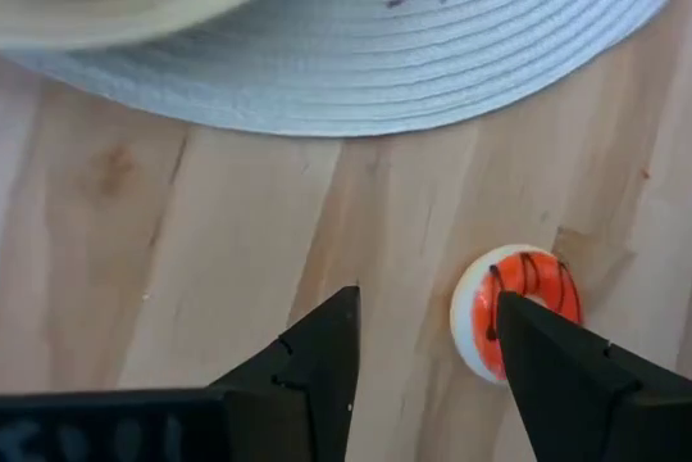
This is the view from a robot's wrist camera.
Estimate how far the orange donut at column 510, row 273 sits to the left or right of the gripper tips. It comes to 2.9 centimetres right.
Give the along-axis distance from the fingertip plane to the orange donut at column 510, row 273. Roughly 3.5 centimetres.
